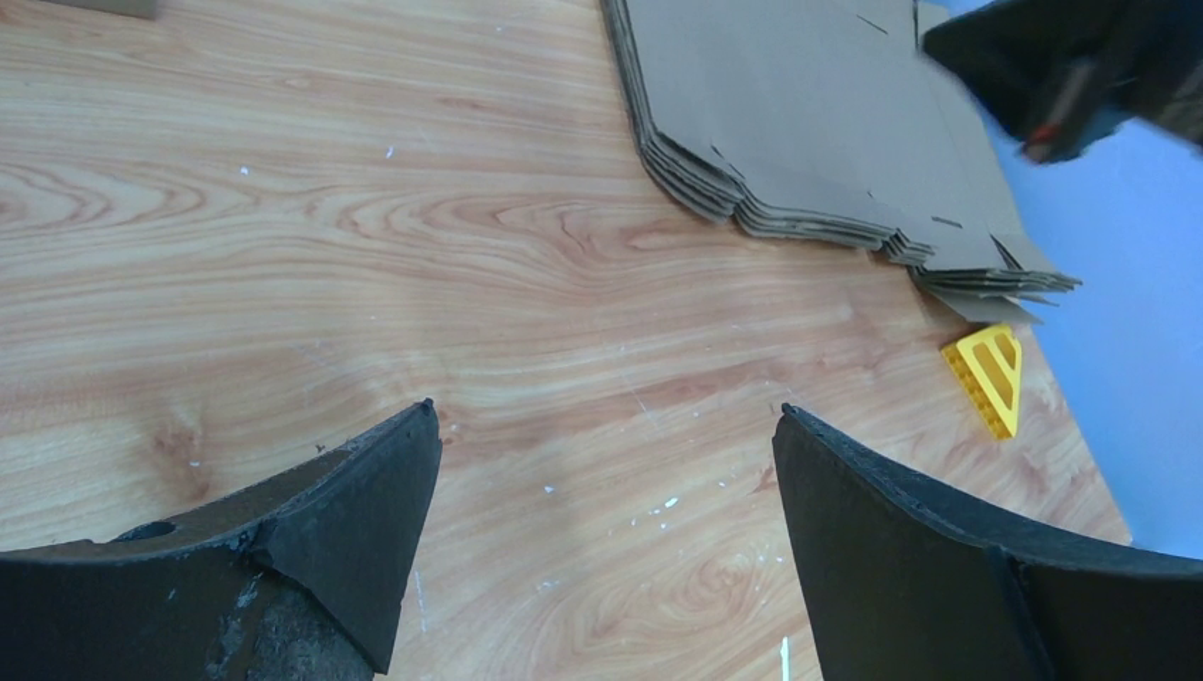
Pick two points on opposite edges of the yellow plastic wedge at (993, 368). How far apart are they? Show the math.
True span ≈ 8.0 cm
Edge pixels: (973, 335), (1018, 410)
Apparent span = √((1018 - 973)² + (410 - 335)²) = 87 px
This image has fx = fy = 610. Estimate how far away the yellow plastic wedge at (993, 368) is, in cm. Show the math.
Depth = focal length · true span / apparent span = 610 · 8.0 / 87 = 56.1 cm
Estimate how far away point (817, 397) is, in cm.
41.1
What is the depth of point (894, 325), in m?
0.504
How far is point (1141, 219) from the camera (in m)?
0.637
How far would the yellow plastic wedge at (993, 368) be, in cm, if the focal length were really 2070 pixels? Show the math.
Depth = focal length · true span / apparent span = 2070 · 8.0 / 87 = 190.3 cm
